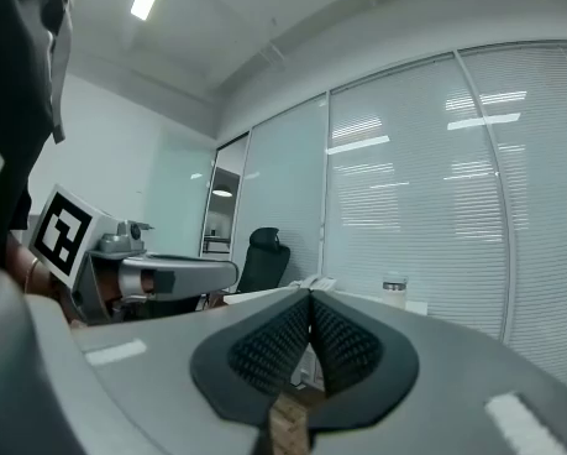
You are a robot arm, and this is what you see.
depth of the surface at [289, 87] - 175 cm
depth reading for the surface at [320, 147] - 139 cm
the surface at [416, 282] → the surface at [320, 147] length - 118 cm
